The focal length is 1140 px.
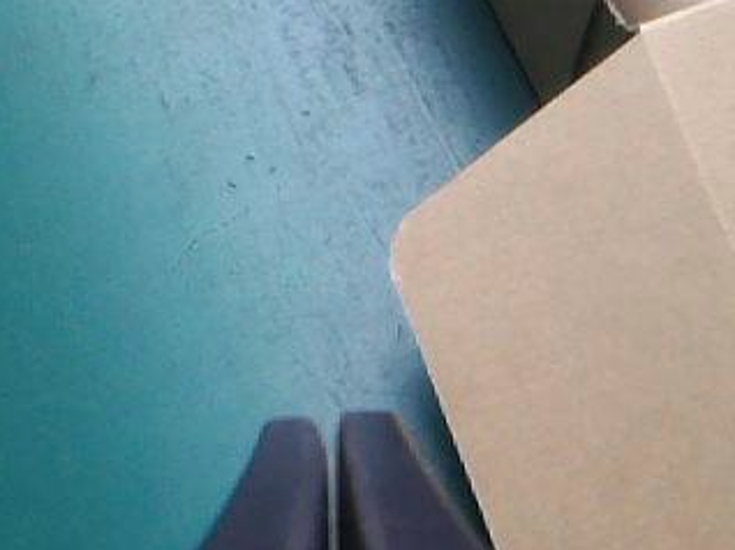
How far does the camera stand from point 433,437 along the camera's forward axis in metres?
0.403

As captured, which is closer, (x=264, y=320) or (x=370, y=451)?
(x=370, y=451)

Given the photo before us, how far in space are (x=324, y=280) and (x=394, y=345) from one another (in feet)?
0.119

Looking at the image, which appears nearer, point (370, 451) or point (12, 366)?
point (370, 451)

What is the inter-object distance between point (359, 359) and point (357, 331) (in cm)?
1.1

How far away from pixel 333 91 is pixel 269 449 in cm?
36.4

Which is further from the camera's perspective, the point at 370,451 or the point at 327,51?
the point at 327,51

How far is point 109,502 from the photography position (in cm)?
40.0

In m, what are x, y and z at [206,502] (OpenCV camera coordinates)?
(-0.056, 0.078, 0.398)

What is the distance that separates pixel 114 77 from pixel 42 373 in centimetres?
12.8

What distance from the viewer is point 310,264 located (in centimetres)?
43.0

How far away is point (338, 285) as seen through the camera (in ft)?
1.399

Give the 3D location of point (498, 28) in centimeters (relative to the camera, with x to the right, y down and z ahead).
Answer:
(5.3, -10.1, 46.5)

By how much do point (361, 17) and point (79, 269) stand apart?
0.155 meters

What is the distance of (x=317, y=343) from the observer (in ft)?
1.372

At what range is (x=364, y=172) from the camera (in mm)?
444

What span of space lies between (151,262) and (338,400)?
0.298 feet

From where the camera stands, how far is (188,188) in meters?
0.445

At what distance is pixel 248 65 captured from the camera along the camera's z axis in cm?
46.5

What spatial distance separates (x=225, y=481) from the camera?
401mm

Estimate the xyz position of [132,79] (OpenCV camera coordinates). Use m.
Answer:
(-0.097, -0.081, 0.465)
